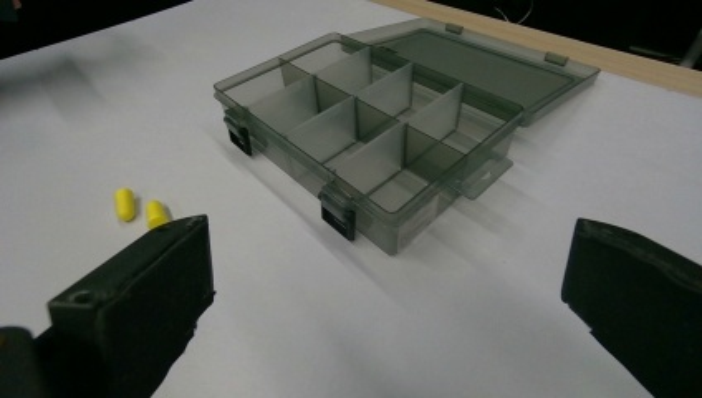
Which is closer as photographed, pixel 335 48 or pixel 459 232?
pixel 459 232

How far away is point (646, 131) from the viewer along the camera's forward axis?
0.27 metres

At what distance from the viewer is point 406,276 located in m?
0.20

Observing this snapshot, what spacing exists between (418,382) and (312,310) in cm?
6.4

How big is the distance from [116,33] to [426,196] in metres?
0.54

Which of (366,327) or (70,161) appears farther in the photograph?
(70,161)

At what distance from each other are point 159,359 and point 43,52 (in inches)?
23.98

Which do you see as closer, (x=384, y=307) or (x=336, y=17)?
(x=384, y=307)

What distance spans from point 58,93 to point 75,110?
0.183 ft

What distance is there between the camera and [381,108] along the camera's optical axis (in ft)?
0.94

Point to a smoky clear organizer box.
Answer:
(373, 141)

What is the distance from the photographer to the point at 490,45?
1.219ft

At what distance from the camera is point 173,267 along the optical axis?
71 mm

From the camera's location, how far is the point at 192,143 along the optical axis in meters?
0.31

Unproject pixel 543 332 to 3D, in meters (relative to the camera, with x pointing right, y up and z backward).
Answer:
(0.095, -0.065, -0.175)

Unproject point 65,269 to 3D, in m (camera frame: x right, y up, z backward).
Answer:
(-0.182, -0.045, -0.228)

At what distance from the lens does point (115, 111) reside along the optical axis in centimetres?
35.8

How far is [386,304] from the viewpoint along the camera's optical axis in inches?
7.57
